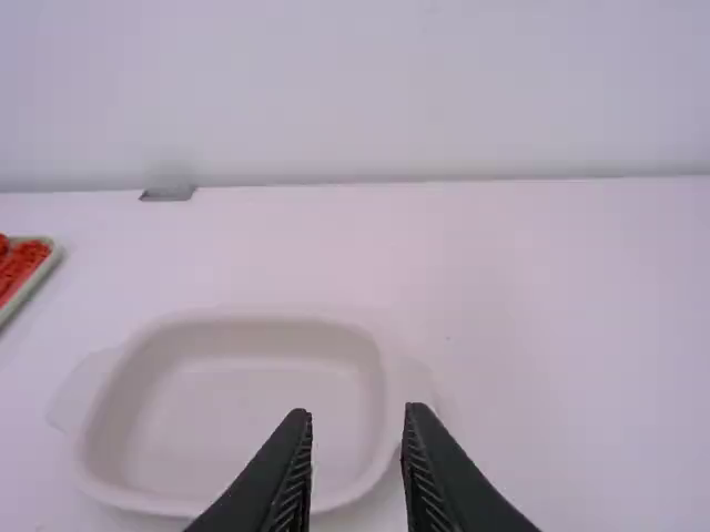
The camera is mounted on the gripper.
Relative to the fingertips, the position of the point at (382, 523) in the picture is lower.
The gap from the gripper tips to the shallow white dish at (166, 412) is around 257 millimetres.
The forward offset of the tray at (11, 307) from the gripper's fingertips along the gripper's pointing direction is 257 millimetres.
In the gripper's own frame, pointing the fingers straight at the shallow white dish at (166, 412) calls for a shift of 135 millimetres to the left and 150 millimetres down.
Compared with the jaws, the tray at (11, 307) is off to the left.
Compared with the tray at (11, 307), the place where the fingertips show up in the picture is lower.
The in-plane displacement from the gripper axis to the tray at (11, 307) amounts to 307 millimetres to the left and 123 millimetres down.
